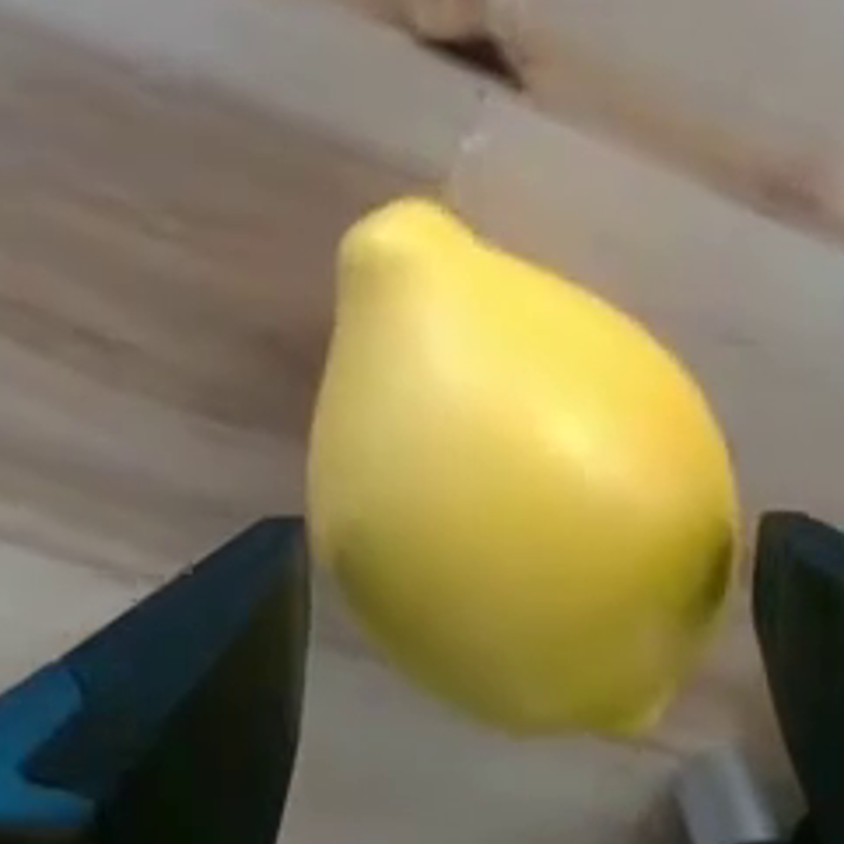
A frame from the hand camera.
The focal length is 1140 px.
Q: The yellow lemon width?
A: 4.7 centimeters
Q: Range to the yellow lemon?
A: 10.6 centimeters
